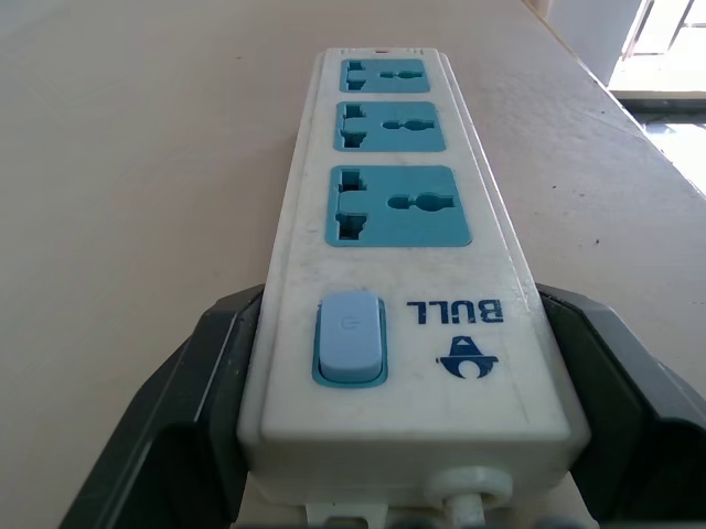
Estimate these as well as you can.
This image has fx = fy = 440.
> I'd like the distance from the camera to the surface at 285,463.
72 millimeters
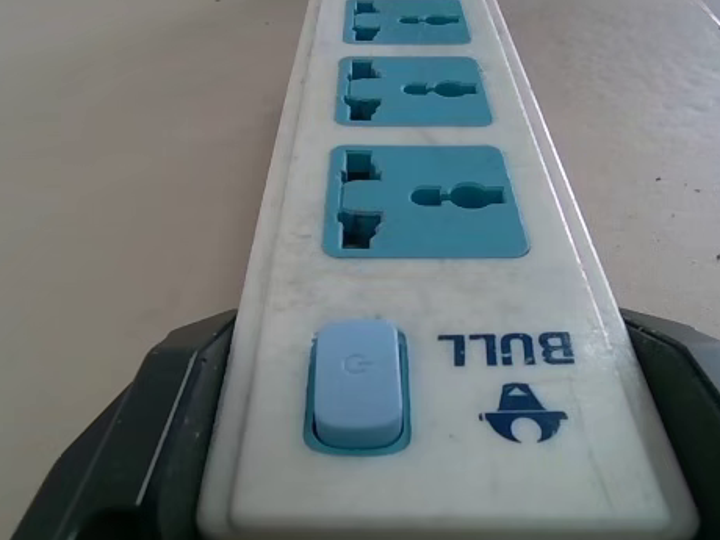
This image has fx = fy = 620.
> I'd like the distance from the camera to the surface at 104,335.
131 millimeters
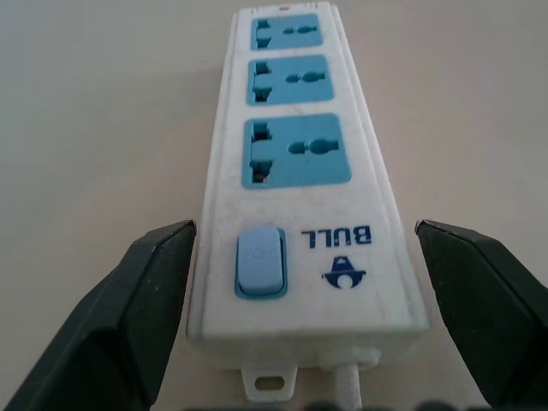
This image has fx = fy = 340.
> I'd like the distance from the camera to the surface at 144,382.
66 millimeters
